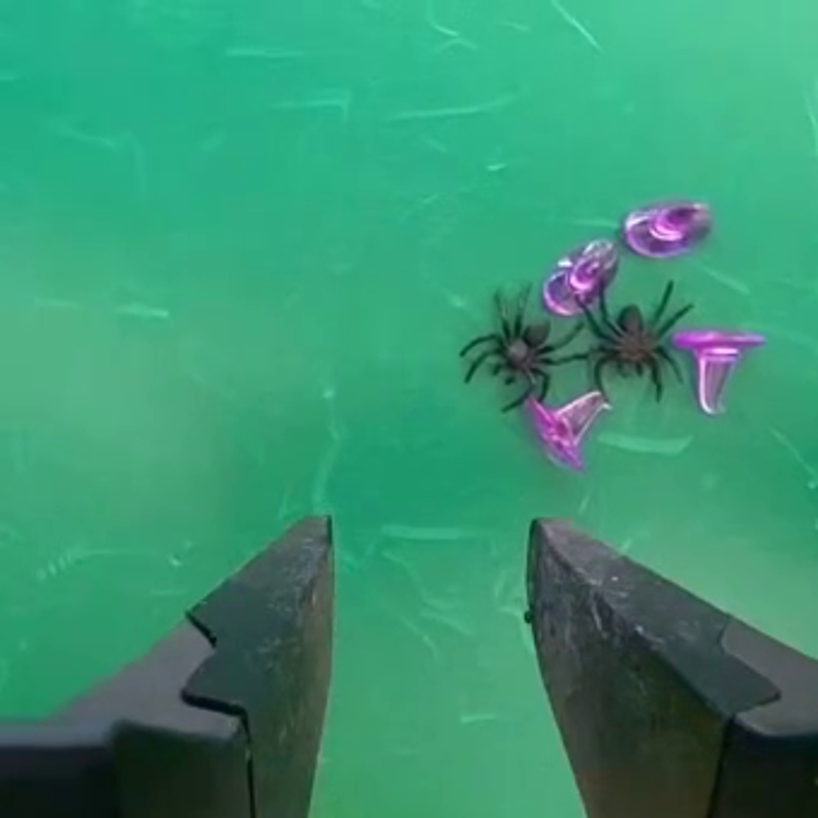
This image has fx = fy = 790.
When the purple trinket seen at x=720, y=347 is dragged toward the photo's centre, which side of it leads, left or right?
left
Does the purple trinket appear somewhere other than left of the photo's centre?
yes
